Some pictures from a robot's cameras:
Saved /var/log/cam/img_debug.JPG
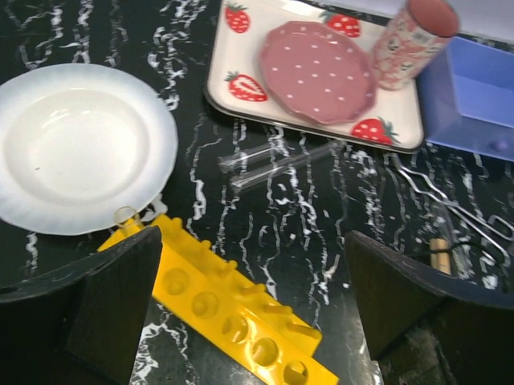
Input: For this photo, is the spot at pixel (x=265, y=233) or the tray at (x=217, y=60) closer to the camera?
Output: the spot at pixel (x=265, y=233)
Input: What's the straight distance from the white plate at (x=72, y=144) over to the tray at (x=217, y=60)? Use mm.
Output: 230 millimetres
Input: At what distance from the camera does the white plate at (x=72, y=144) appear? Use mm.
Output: 361 millimetres
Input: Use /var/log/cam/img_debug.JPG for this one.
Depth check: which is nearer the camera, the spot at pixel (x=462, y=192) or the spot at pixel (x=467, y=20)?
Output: the spot at pixel (x=462, y=192)
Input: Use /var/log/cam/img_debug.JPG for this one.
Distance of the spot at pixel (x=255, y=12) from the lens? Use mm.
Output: 517 millimetres
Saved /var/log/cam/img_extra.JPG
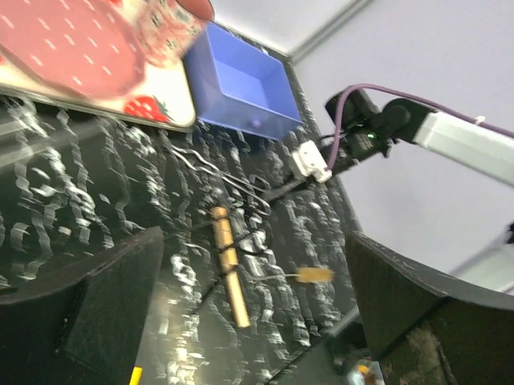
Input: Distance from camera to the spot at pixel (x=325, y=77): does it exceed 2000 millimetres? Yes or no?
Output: no
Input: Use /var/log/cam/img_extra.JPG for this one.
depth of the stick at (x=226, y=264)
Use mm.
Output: 459 millimetres
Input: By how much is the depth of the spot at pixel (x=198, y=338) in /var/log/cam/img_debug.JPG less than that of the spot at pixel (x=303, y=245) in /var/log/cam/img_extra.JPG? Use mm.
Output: 293 millimetres
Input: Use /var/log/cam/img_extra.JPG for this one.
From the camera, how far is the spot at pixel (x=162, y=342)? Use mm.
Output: 358 millimetres
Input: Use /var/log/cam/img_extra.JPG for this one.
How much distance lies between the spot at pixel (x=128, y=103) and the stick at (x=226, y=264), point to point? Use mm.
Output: 274 millimetres
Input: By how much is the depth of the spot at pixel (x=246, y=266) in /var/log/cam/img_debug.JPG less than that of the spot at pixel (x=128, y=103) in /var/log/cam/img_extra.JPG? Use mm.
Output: 77 millimetres
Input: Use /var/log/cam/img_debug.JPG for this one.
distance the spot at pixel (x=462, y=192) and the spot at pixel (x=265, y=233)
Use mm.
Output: 335 millimetres
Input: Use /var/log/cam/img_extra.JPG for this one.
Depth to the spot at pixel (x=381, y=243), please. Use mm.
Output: 879 millimetres
